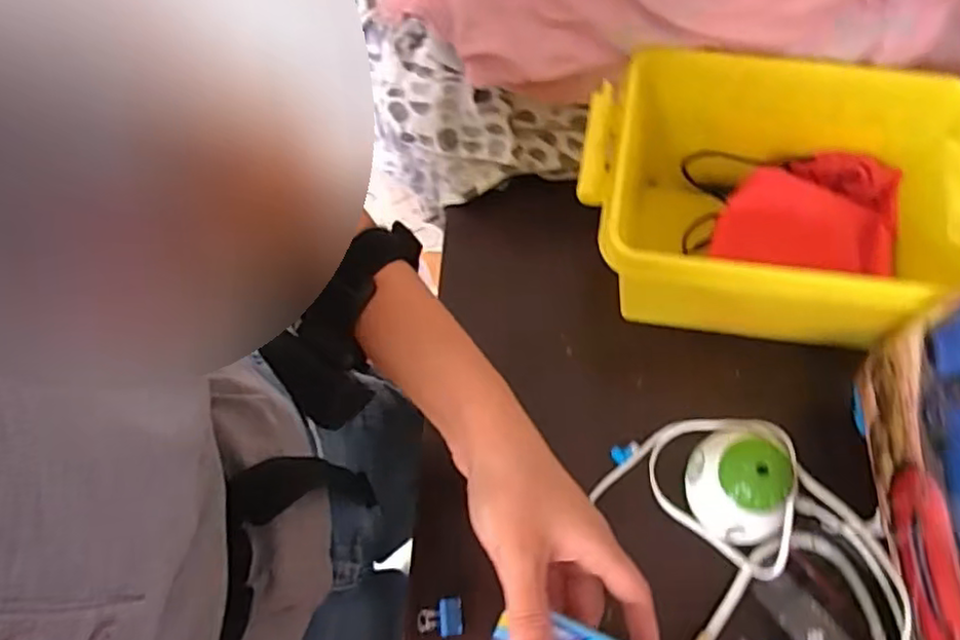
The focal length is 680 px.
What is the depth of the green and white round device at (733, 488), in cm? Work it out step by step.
Endpoints: (741, 430), (741, 547)
Physical size: about 9.2 cm
Apparent size = 547 - 430 = 117 px
Distance from the camera = focal length * physical size / apparent size = 680 * 9.2 / 117 = 53.5 cm
